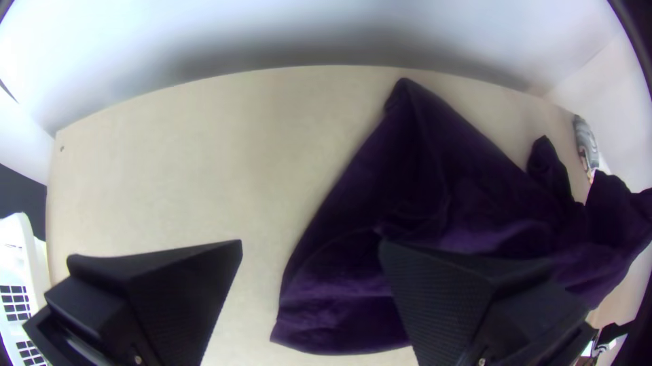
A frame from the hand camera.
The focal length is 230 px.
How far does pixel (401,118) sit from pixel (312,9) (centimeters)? I get 26.0 cm.
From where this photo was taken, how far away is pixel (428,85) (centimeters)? It's 20.2 cm away.
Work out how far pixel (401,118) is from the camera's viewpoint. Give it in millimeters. Its depth is about 165 mm.
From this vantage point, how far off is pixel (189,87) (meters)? Estimated at 0.168 m.
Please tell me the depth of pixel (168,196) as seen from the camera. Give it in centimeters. It's roughly 14.4 cm from the lens.
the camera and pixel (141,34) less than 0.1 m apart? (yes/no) No.
